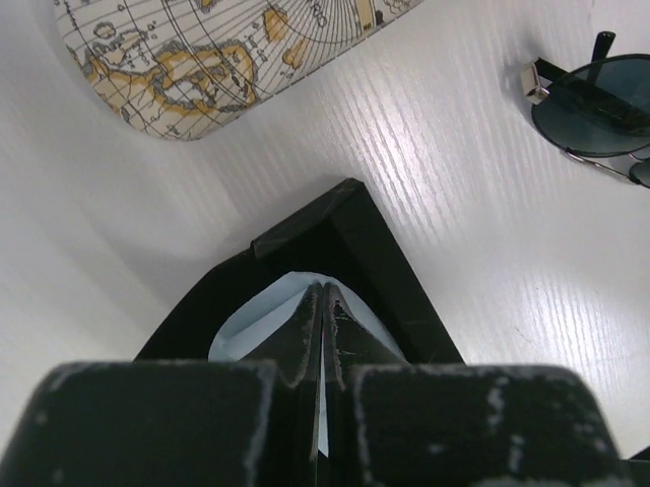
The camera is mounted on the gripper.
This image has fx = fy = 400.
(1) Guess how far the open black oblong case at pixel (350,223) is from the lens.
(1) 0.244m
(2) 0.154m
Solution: (2) 0.154m
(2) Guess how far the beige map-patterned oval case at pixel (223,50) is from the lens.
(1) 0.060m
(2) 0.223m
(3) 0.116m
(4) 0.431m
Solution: (3) 0.116m
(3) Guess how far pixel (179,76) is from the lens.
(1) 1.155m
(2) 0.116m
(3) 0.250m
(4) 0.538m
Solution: (2) 0.116m
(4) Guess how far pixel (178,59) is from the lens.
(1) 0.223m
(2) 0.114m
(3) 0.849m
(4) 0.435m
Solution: (2) 0.114m
